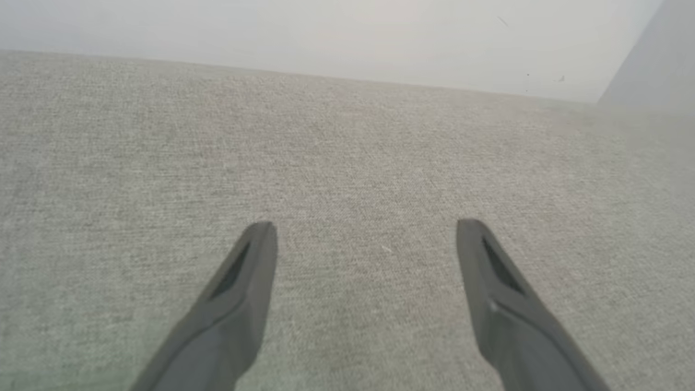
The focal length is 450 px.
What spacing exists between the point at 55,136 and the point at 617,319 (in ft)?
0.785

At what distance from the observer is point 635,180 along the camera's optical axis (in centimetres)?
25.9

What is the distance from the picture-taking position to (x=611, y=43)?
0.603 metres

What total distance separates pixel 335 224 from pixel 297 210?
0.016 m

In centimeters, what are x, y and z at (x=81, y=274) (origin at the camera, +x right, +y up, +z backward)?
(-8.1, -2.4, -14.4)

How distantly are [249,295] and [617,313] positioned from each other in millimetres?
161

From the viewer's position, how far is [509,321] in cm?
7.3

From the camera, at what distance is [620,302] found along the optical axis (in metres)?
0.184

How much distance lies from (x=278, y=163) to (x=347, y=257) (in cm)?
5.8

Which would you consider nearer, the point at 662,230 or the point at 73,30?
the point at 662,230

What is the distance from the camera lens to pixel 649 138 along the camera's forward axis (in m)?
0.309

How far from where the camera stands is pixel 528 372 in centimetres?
6.7

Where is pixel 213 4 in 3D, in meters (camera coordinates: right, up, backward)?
(-0.122, 0.174, -0.403)

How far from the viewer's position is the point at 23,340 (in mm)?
126

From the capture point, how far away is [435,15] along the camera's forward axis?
0.483m

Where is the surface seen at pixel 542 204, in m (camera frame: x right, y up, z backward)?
(0.097, -0.004, -0.221)

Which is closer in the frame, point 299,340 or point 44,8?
point 299,340

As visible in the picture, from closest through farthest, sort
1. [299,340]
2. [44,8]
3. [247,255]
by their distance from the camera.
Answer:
[247,255]
[299,340]
[44,8]

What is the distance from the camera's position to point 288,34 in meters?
0.445

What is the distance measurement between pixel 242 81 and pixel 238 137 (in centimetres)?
5.9

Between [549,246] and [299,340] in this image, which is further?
[549,246]

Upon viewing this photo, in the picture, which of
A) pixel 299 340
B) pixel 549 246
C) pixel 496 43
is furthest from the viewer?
pixel 496 43

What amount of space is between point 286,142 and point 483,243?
0.144m
